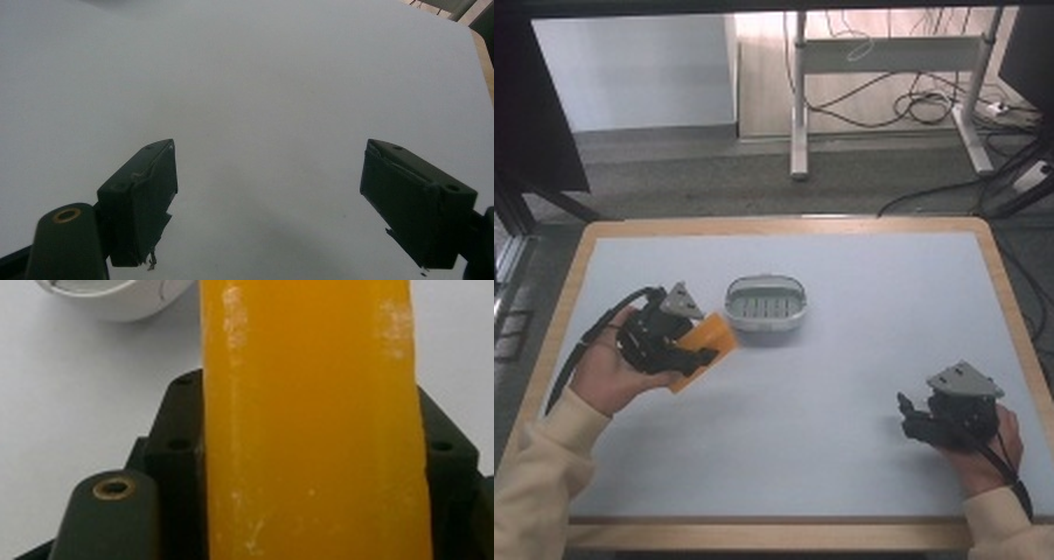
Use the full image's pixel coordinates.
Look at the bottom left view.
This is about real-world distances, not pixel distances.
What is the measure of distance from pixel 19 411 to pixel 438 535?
218 millimetres

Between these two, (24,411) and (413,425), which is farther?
(24,411)

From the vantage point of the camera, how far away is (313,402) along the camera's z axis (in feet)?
0.250

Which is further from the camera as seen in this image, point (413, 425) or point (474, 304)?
point (474, 304)

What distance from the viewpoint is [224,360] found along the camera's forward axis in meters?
0.078

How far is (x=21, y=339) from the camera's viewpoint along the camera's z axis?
0.848ft

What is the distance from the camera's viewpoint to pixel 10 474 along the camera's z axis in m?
0.237

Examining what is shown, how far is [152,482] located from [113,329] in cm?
19.2

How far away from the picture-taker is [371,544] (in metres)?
0.074

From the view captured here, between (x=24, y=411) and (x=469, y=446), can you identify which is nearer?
(x=469, y=446)

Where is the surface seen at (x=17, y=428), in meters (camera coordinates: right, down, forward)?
(-0.110, 0.004, 0.244)

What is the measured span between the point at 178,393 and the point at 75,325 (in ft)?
0.573

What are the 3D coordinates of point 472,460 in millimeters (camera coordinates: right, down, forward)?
(36, 7, 80)

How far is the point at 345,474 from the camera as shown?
0.075 meters

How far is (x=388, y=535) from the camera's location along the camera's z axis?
74 mm

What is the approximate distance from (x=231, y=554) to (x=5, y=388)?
21.4 cm

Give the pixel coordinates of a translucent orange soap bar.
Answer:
(317, 435)

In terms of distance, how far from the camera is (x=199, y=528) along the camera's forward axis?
0.084 meters
